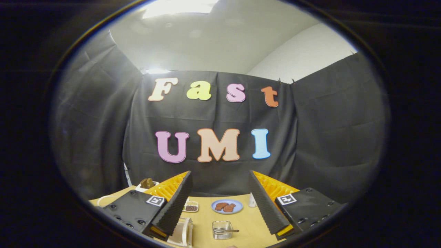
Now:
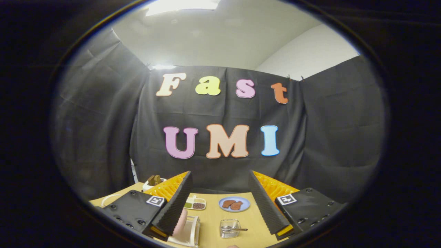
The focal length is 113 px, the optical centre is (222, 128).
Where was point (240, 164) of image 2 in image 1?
[232, 167]
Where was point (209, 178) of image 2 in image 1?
[201, 182]
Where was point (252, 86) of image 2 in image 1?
[242, 90]
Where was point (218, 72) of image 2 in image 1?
[209, 77]
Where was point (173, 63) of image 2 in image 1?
[166, 67]
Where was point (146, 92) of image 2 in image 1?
[139, 96]
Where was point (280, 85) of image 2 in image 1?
[271, 88]
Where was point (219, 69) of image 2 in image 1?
[210, 74]
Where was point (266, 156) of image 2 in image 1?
[257, 159]
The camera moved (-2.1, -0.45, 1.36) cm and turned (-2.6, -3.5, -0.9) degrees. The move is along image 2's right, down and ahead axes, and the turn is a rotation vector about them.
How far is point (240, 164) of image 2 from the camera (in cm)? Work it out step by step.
In image 1: (232, 167)
Lens distortion: too large to triangulate
Depth by eye ≈ 86.9 cm
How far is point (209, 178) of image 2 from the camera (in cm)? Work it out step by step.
In image 1: (201, 182)
Lens distortion: too large to triangulate
Depth by eye ≈ 83.3 cm
